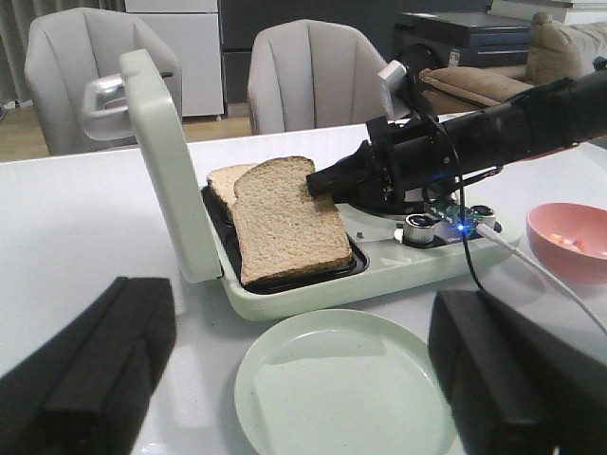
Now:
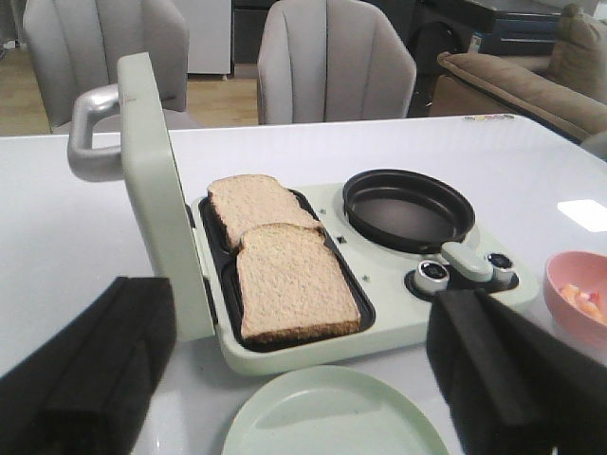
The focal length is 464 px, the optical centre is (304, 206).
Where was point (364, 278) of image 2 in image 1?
[357, 234]
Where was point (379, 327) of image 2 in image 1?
[373, 270]
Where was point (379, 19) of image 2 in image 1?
[359, 38]
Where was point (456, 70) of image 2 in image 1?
[438, 84]
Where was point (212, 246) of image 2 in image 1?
[215, 222]
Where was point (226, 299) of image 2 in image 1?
[230, 259]
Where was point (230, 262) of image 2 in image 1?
[233, 232]
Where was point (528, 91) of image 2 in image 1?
[508, 94]
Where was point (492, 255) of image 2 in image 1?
[474, 206]
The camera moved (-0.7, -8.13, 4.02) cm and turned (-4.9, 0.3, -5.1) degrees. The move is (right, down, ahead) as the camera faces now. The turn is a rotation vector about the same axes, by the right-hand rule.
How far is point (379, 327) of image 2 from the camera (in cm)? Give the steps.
Match in image 1: (373, 270)
Lens distortion: small
Without the rotation = (373, 270) rotated by (4.9, -0.3, 5.1) degrees = (366, 236)
Shift in y = 236 − 327 = -91 px
Pixels from centre = 236 − 206 = 30 px
Depth = (focal length × move down − pixels from centre × move ahead) / shift = (464 × (-8.13) − 30 × 4.02) / (-91) = (-3772.32 − 120.6) / (-91) = -3892.92 / (-91) = 42.8 cm
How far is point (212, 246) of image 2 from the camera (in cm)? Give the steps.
Match in image 1: (215, 222)
Lens distortion: small
Without the rotation = (215, 222) rotated by (4.9, -0.3, 5.1) degrees = (213, 174)
Shift in y = 174 − 246 = -72 px
Pixels from centre = 174 − 206 = -32 px
Depth = (focal length × move down − pixels from centre × move ahead) / shift = (464 × (-8.13) − (-32) × 4.02) / (-72) = (-3772.32 − (-128.64)) / (-72) = -3643.68 / (-72) = 50.6 cm
